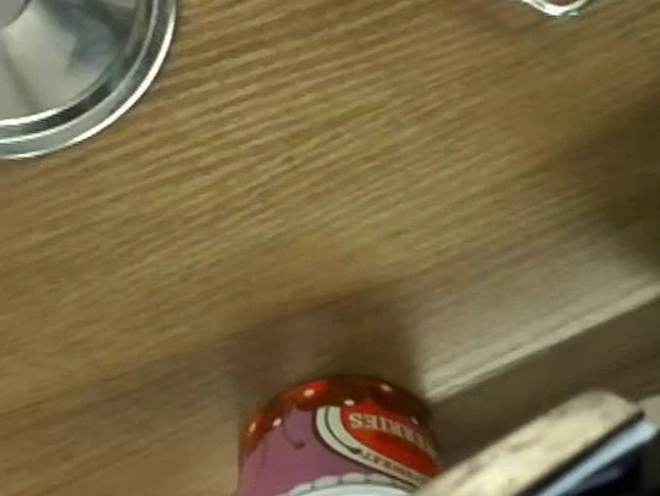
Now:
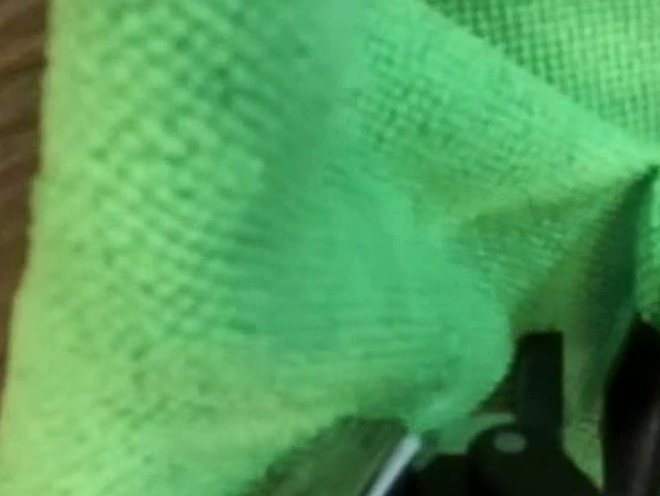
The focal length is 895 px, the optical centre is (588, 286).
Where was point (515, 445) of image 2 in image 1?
on the gripper
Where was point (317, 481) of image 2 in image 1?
on the gripper
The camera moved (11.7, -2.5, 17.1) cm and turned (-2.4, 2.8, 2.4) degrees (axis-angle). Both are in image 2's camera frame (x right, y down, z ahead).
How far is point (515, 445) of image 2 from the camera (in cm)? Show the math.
In image 1: it moves with the camera, so can't triangulate
Estimated depth ≈ 12.1 cm
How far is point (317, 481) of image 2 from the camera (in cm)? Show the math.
In image 1: it moves with the camera, so can't triangulate
Estimated depth ≈ 11.1 cm
